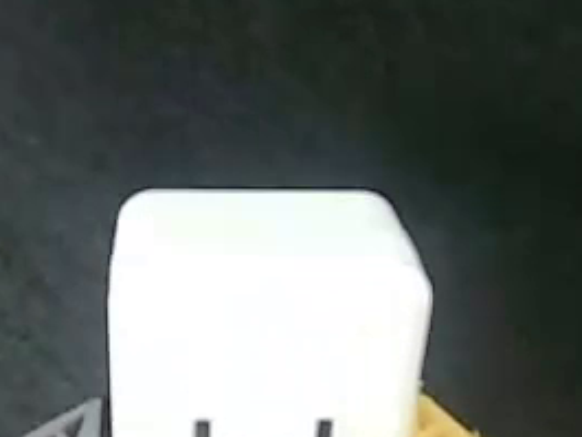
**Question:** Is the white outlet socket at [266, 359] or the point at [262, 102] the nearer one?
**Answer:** The white outlet socket at [266, 359].

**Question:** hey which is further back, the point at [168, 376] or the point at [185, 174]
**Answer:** The point at [185, 174].

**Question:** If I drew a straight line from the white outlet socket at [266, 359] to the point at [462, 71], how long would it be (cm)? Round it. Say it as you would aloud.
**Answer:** Six centimetres.

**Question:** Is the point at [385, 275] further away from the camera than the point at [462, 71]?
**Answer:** Nope.

